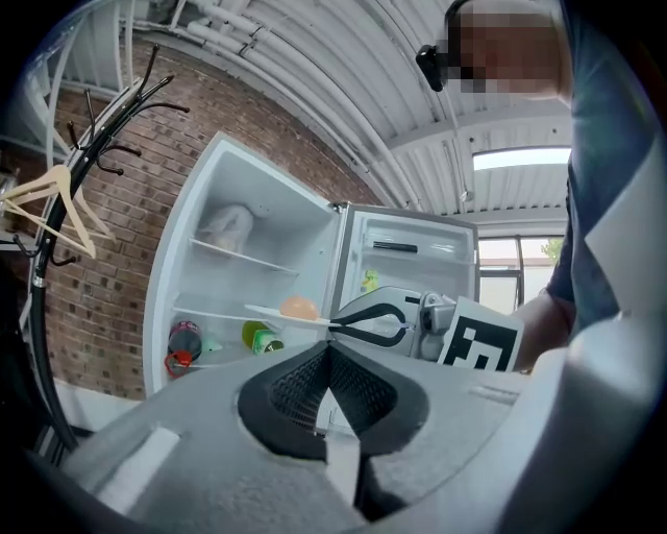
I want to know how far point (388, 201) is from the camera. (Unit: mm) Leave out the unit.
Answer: 2128
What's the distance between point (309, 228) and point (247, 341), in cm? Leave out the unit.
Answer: 56.1
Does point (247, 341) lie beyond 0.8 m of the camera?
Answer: Nope.
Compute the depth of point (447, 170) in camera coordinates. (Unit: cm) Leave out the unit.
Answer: 168.2
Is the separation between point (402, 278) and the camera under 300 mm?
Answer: Nope.
